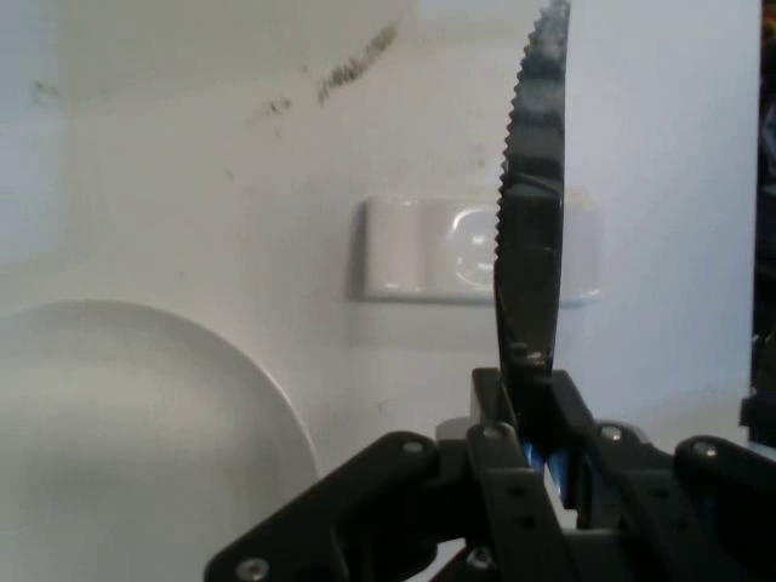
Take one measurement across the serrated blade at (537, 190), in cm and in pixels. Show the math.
Actual span ≈ 1.5 cm
Opposite edges: (500, 189), (564, 192)
Span in the image = √((564 − 500)² + (192 − 189)²) = 64 px
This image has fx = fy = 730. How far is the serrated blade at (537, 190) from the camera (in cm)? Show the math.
Depth = focal length × actual span / span in the image = 730 × 1.5 / 64 = 17.1 cm
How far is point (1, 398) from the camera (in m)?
0.308
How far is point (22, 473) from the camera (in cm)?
31.2
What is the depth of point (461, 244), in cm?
32.1
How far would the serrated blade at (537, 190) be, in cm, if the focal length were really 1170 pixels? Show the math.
Depth = focal length × actual span / span in the image = 1170 × 1.5 / 64 = 27.4 cm
